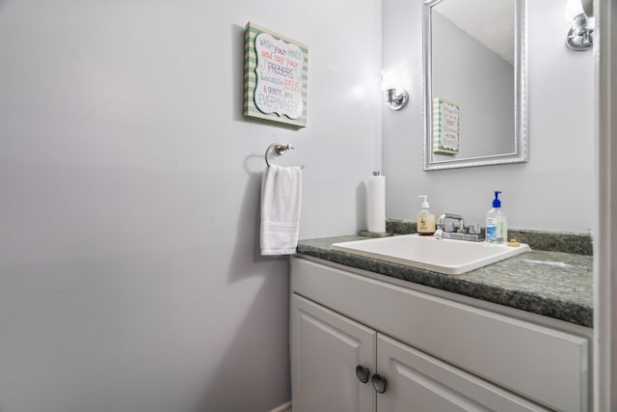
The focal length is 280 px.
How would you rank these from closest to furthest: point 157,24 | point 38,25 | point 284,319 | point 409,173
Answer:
point 38,25 → point 157,24 → point 284,319 → point 409,173

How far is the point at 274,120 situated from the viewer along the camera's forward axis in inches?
44.4

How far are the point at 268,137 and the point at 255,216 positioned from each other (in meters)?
0.33

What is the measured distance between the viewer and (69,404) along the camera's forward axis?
0.81 m

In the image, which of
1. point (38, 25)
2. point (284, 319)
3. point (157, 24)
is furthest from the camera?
point (284, 319)

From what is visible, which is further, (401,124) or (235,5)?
(401,124)

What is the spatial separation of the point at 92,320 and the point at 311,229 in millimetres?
836

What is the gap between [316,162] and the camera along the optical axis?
129cm

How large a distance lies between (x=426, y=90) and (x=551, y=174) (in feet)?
2.13

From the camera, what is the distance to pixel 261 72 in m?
1.08

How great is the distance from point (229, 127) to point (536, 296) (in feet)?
3.35

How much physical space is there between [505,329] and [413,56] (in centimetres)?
133

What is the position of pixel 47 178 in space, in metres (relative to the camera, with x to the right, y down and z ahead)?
(-0.72, -0.07, 0.77)

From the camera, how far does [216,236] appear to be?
1.04m

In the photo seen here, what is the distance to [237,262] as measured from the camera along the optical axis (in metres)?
1.09

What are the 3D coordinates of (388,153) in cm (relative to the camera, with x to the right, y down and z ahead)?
(44, -29, 154)

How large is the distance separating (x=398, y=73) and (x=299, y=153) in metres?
0.74

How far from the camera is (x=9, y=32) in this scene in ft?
2.39

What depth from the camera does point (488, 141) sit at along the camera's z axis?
1.15 m

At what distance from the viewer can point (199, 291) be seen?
3.32 ft

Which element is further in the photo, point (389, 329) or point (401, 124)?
point (401, 124)

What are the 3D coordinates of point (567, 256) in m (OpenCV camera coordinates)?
(0.84, 0.16, 0.90)

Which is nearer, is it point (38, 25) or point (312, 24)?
point (38, 25)
